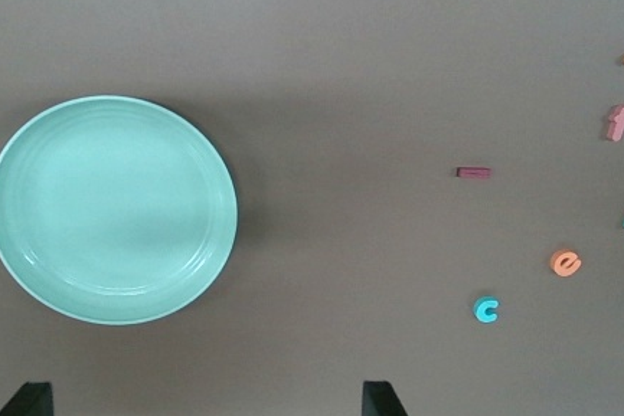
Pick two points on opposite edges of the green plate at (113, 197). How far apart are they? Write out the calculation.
Physical size ≈ 19.3 cm
Edge pixels: (112, 97), (112, 323)
Size in the image = 323 - 97 = 226 px
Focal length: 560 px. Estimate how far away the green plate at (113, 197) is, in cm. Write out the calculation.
Depth = focal length · physical size / size in the image = 560 · 19.3 / 226 = 47.8 cm
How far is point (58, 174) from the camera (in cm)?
45.5
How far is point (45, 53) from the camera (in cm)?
43.0
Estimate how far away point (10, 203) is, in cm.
44.7
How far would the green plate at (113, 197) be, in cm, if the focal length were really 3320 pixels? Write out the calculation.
Depth = focal length · physical size / size in the image = 3320 · 19.3 / 226 = 283.5 cm
